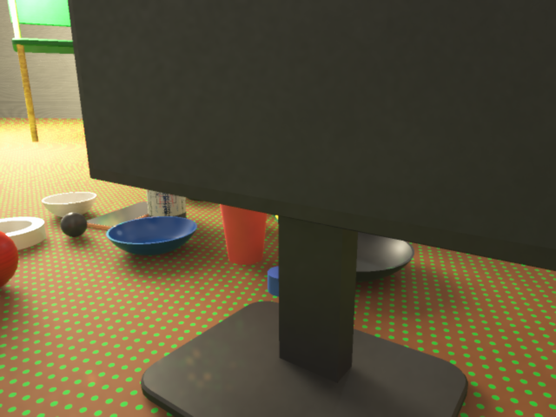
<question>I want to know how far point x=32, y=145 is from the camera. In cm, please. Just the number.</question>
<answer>188</answer>
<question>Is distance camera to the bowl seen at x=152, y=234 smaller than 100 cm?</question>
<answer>yes</answer>
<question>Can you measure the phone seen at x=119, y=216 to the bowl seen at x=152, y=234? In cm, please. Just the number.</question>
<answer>13</answer>
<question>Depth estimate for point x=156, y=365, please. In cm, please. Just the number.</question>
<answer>35</answer>
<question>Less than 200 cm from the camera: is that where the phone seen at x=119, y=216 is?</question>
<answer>yes</answer>
